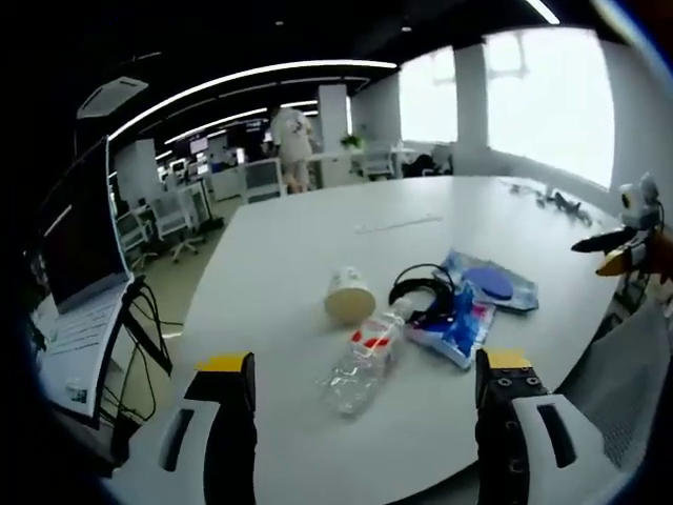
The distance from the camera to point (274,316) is 36.1 centimetres.
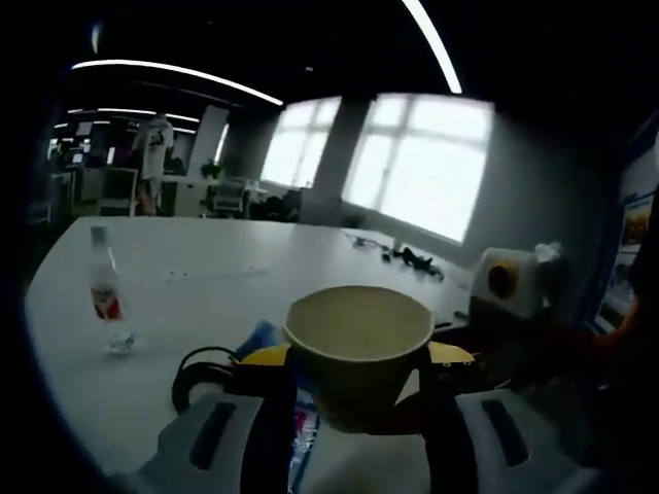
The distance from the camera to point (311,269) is 70.4 centimetres.
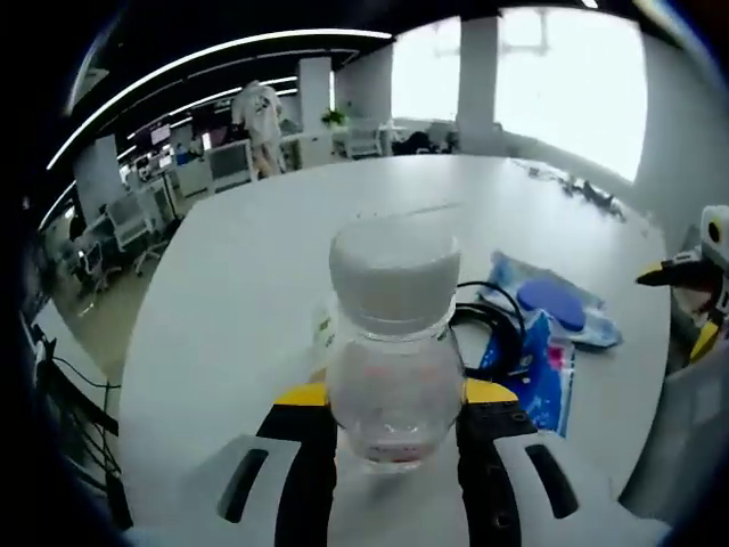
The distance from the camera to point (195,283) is 31.4 centimetres.
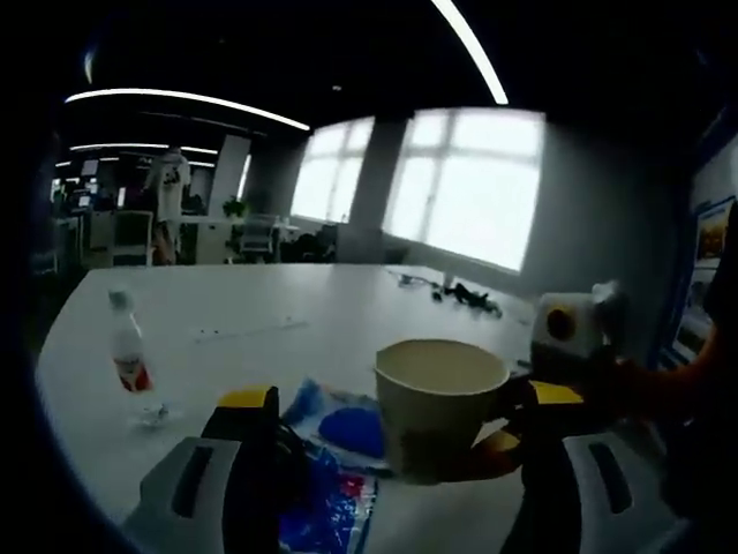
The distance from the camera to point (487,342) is 72.4 centimetres.
